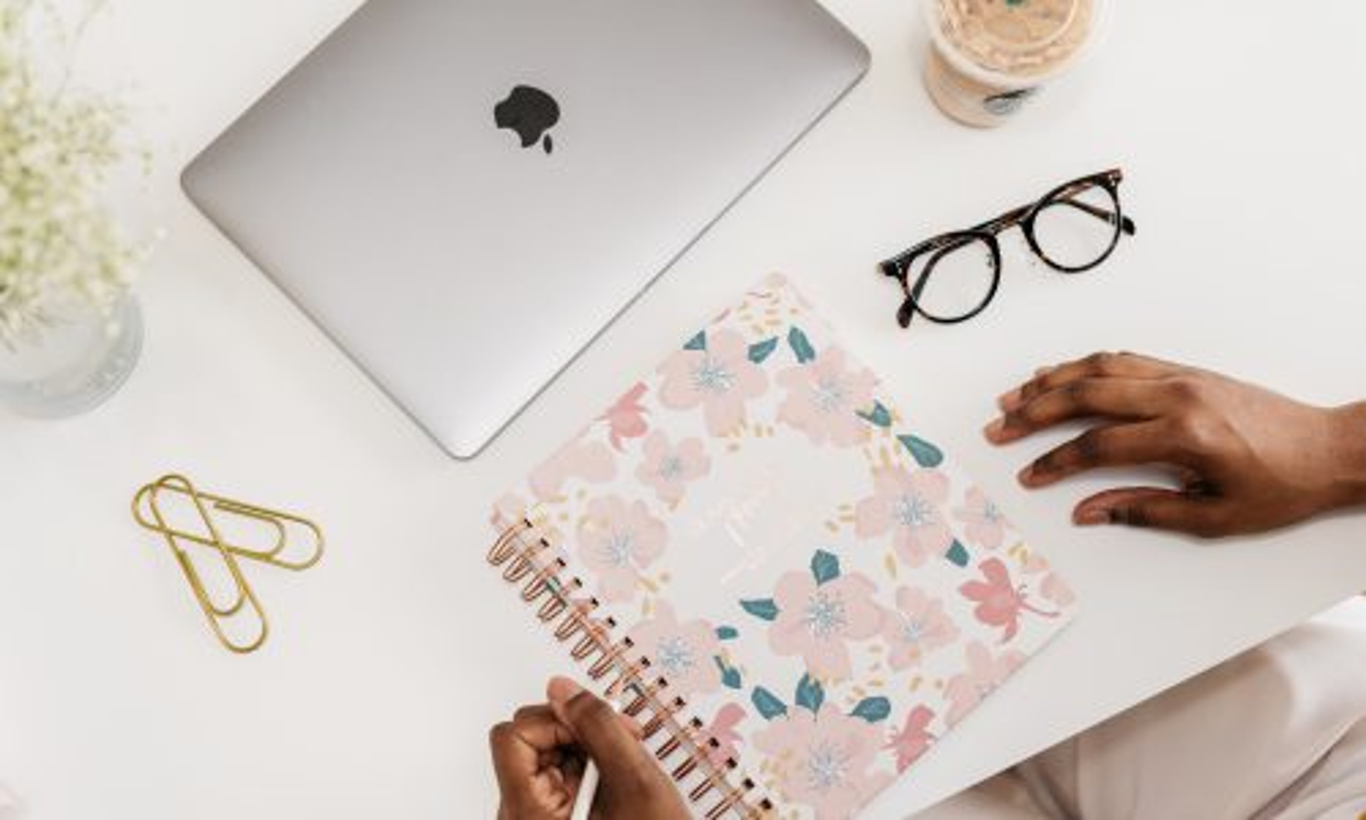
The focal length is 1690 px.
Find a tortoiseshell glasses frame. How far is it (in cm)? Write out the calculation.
Location: (993, 250)
Endpoints: (902, 288), (1118, 198)
Size in the image = √((1118 − 902)² + (288 − 198)²) = 234 px
Actual size ≈ 12.6 cm
Depth = focal length × actual size / size in the image = 1690 × 12.6 / 234 = 91.0 cm
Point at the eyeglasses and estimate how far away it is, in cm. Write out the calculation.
Location: (976, 250)
Endpoints: (897, 312), (1118, 203)
Size in the image = √((1118 − 897)² + (312 − 203)²) = 246 px
Actual size ≈ 13.3 cm
Depth = focal length × actual size / size in the image = 1690 × 13.3 / 246 = 91.4 cm
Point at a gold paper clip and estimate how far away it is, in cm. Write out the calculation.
Location: (225, 550)
Endpoints: (148, 485), (269, 621)
Size in the image = √((269 − 148)² + (621 − 485)²) = 182 px
Actual size ≈ 9.6 cm
Depth = focal length × actual size / size in the image = 1690 × 9.6 / 182 = 89.1 cm
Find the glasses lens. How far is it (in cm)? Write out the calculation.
Location: (1077, 228)
Endpoints: (1039, 250), (1116, 200)
Size in the image = √((1116 − 1039)² + (250 − 200)²) = 92 px
Actual size ≈ 4.9 cm
Depth = focal length × actual size / size in the image = 1690 × 4.9 / 92 = 90.0 cm
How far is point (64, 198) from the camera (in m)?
0.70
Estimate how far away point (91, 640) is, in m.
0.88
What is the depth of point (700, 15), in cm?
88.5
